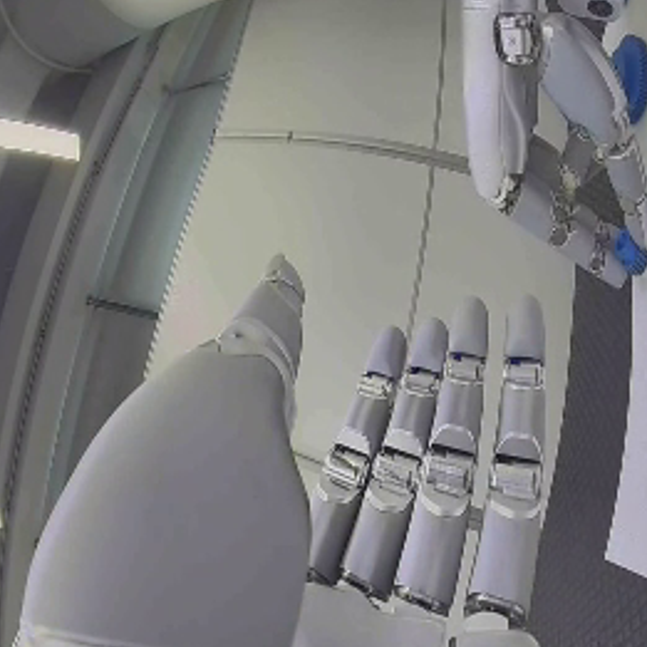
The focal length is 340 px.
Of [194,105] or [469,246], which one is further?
[194,105]

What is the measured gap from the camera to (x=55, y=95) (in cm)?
158.7

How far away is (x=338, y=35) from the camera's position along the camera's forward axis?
1.268m

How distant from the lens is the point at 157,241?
1.614m

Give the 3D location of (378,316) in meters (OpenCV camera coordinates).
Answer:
(0.161, -0.019, 1.001)

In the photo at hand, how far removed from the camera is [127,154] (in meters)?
1.697

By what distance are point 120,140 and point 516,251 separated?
1.972 metres

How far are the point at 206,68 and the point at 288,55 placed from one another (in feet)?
2.828

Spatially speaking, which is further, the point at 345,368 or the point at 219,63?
the point at 219,63

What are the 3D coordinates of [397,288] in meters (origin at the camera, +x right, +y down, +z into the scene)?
(0.221, -0.085, 1.004)

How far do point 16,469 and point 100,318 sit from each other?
32.99 inches

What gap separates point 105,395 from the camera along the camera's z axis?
1.495m

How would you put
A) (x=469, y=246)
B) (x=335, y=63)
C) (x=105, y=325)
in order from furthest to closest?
(x=105, y=325) > (x=335, y=63) > (x=469, y=246)

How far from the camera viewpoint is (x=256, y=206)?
1175 mm

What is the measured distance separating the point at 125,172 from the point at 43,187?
1.734 ft

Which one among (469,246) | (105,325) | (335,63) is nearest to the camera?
(469,246)

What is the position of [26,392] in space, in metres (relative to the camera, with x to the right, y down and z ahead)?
(-1.546, 0.238, 1.293)

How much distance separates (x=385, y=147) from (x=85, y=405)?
177.1 centimetres

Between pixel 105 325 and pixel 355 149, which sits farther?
pixel 105 325

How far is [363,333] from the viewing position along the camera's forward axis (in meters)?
1.000

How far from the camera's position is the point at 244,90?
131.7 centimetres

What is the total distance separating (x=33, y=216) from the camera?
147.9cm

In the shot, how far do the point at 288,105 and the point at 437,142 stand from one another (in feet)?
1.866
